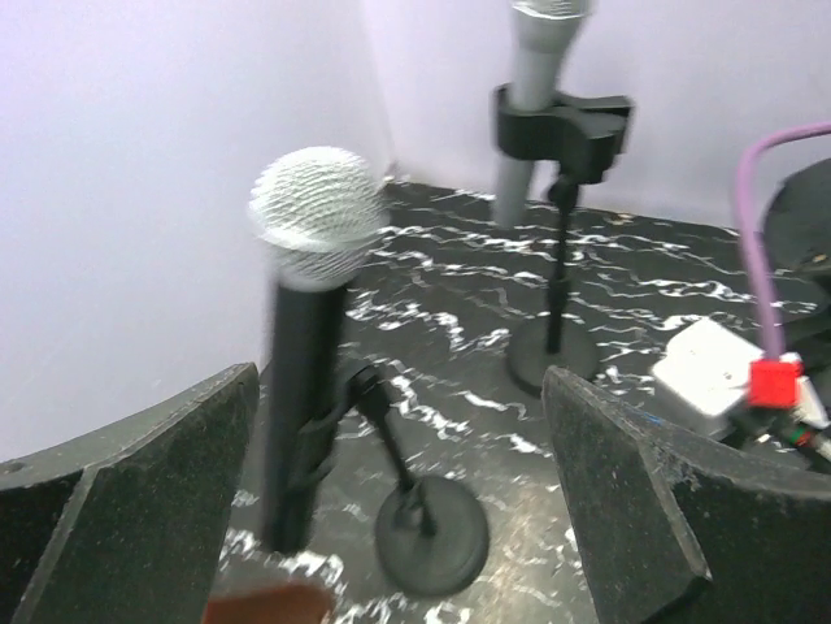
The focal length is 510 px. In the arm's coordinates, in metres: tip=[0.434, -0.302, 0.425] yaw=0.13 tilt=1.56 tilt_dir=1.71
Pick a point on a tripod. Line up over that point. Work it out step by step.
Tripod: at (578, 133)
Going straight down, the gripper lands at: (478, 616)
Error right in the image ≈ 0.105 m
Error up in the image ≈ 0.232 m
Image right, in the arm's axes = (cos(yaw), sin(yaw)) = (cos(0.13), sin(0.13)) = (0.992, 0.130)
Image up, in the arm's axes = (-sin(yaw), cos(yaw)) = (-0.130, 0.992)
Move = error right × image right + error up × image up = 0.105 × (0.992, 0.130) + 0.232 × (-0.130, 0.992) = (0.074, 0.244) m
Goal = tip + move = (0.434, -0.302) + (0.074, 0.244) = (0.508, -0.058) m
Length of the move = √(0.074² + 0.244²) = 0.255 m
Already lined up (within 0.02 m)? 0.255 ≥ 0.02, so no
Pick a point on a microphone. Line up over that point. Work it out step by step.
Microphone: at (547, 25)
Going straight down, the gripper lands at: (478, 616)
Error right in the image ≈ 0.084 m
Error up in the image ≈ 0.243 m
Image right, in the arm's axes = (cos(yaw), sin(yaw)) = (cos(0.13), sin(0.13)) = (0.992, 0.130)
Image up, in the arm's axes = (-sin(yaw), cos(yaw)) = (-0.130, 0.992)
Move = error right × image right + error up × image up = 0.084 × (0.992, 0.130) + 0.243 × (-0.130, 0.992) = (0.052, 0.252) m
Goal = tip + move = (0.434, -0.302) + (0.052, 0.252) = (0.486, -0.050) m
Length of the move = √(0.052² + 0.252²) = 0.257 m
Already lined up (within 0.02 m)? 0.257 ≥ 0.02, so no
